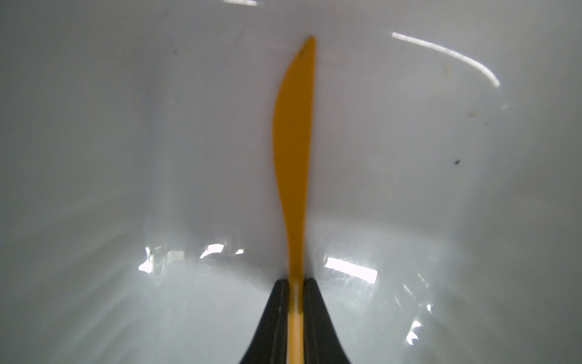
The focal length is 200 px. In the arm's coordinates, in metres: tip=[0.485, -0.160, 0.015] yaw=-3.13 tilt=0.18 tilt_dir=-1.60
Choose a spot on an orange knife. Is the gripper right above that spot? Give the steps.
Orange knife: at (293, 126)
Where the gripper would land: (292, 294)
Gap right in the image ≈ 0.001 m
Gap up in the image ≈ 0.071 m
Image right, in the arm's axes = (cos(yaw), sin(yaw)) = (cos(-3.13), sin(-3.13)) = (-1.000, -0.012)
Image up, in the arm's axes = (-sin(yaw), cos(yaw)) = (0.012, -1.000)
Move = gap right × image right + gap up × image up = 0.001 × (-1.000, -0.012) + 0.071 × (0.012, -1.000) = (0.000, -0.071) m
New position = tip + move = (0.485, -0.160) + (0.000, -0.071) = (0.485, -0.231) m
Length of the move = √(0.000² + (-0.071)²) = 0.071 m
Lined up (within 0.02 m)? 0.071 ≥ 0.02, so no
